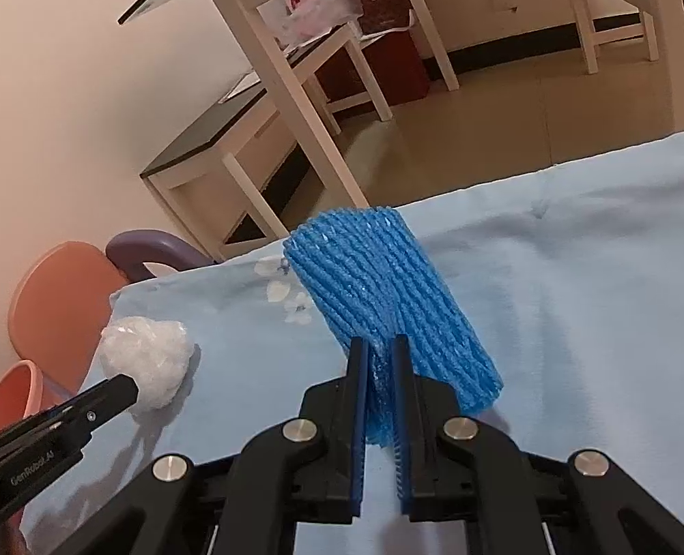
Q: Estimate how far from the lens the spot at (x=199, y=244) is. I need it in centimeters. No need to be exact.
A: 116
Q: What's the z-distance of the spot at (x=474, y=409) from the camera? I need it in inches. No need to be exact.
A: 5
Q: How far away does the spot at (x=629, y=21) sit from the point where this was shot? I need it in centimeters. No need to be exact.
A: 111
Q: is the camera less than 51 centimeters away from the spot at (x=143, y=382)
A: Yep
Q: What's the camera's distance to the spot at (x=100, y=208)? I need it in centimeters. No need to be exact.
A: 91
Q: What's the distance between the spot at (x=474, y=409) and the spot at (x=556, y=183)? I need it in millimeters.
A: 128
